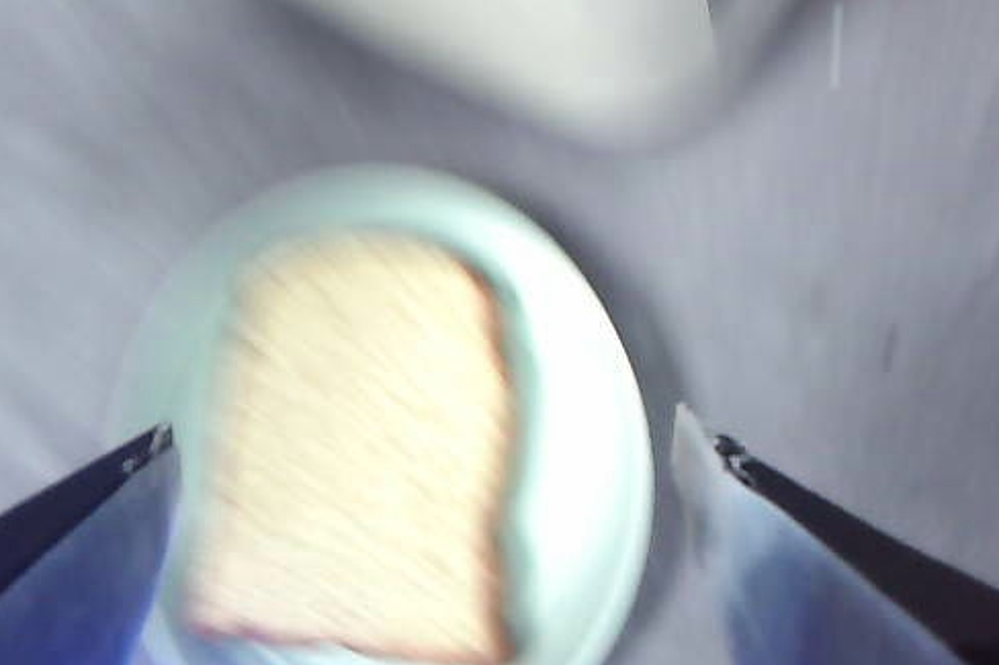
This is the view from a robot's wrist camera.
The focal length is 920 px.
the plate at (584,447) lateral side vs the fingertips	right
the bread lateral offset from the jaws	left by 0.05 metres
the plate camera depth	0.31 metres
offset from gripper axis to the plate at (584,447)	right by 0.05 metres and down by 0.10 metres
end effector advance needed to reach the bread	0.20 metres
